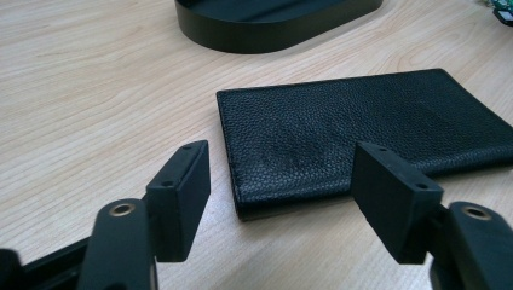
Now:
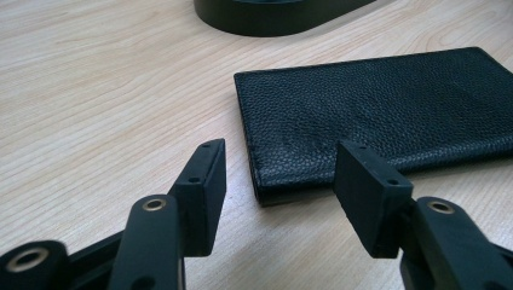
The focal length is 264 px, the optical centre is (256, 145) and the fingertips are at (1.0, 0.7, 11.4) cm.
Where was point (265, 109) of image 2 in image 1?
[246, 127]
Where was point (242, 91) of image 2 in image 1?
[224, 109]
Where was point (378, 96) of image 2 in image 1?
[351, 114]
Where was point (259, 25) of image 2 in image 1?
[241, 43]
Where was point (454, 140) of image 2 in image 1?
[419, 157]
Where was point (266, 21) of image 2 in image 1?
[248, 39]
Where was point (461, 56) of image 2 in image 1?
[427, 77]
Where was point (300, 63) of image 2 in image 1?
[281, 80]
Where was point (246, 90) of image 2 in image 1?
[227, 108]
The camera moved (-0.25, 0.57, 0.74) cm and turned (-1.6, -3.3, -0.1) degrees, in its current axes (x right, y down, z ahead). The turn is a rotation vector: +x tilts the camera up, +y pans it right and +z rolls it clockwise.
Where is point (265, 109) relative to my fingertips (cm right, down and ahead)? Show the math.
In image 1: (246, 127)
Lens distortion: small
Without the rotation = (246, 127) rotated by (1.6, 3.3, 0.1) degrees = (261, 120)
Parallax in y = 120 - 109 = 11 px
Pixels from centre = 120 - 145 = -25 px
Depth = (focal length × move down - pixels from centre × move ahead) / parallax = (264 × 0.57 - (-25) × 0.74) / 11 = (150.48 - (-18.5)) / 11 = 168.98 / 11 = 15.4 cm
Right of the camera = (x - centre x) × depth / focal length = (265 - 256) × 15.4 / 264 = 0.5 cm
Down from the camera = (y - centre y) × depth / focal length = (109 - 145) × 15.4 / 264 = -2.1 cm
From the fingertips = (right, down, depth) - fingertips = (0.5, -2.1, 15.4) - (1.0, 0.7, 11.4) = (-0.5, -2.8, 4.0) cm
Would the fingertips close on that exact spot? no
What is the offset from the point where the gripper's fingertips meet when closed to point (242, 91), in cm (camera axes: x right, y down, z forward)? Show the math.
In image 1: (224, 109)
Lens distortion: small
Without the rotation = (224, 109) rotated by (1.6, 3.3, 0.1) degrees = (239, 102)
Parallax in y = 102 - 91 = 11 px
Pixels from centre = 102 - 145 = -43 px
Depth = (focal length × move down - pixels from centre × move ahead) / parallax = (264 × 0.57 - (-43) × 0.74) / 11 = (150.48 - (-31.82)) / 11 = 182.3 / 11 = 16.6 cm
Right of the camera = (x - centre x) × depth / focal length = (242 - 256) × 16.6 / 264 = -0.9 cm
Down from the camera = (y - centre y) × depth / focal length = (91 - 145) × 16.6 / 264 = -3.4 cm
From the fingertips = (right, down, depth) - fingertips = (-0.9, -3.4, 16.6) - (1.0, 0.7, 11.4) = (-1.9, -4.1, 5.2) cm
Would the fingertips close on that exact spot? no
